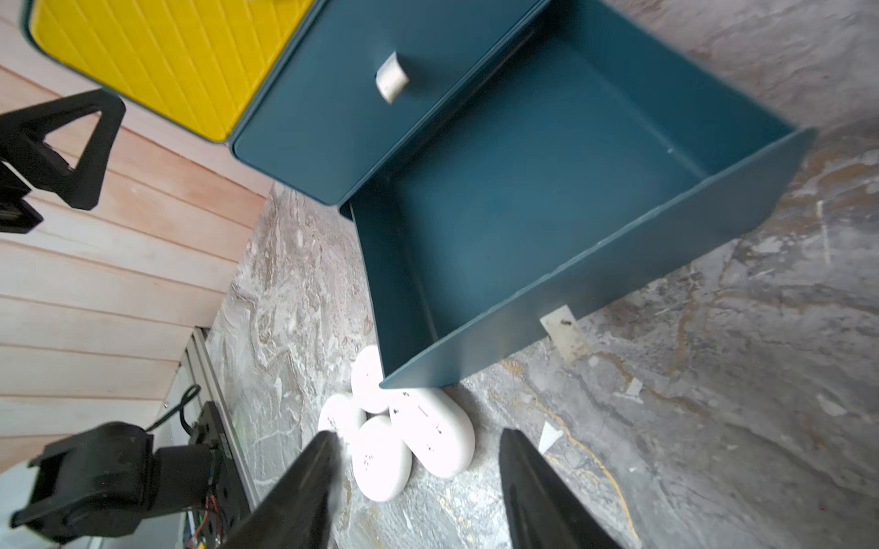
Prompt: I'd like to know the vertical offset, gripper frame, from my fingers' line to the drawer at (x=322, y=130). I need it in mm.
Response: Move 76 millimeters up.

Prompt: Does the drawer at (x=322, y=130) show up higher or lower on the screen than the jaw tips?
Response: In the shot, the drawer at (x=322, y=130) appears higher than the jaw tips.

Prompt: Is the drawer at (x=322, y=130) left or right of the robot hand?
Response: The answer is left.

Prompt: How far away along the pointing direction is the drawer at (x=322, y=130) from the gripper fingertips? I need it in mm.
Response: Something like 122 millimeters.

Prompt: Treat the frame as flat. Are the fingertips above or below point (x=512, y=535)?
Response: In the frame, the fingertips are above point (x=512, y=535).

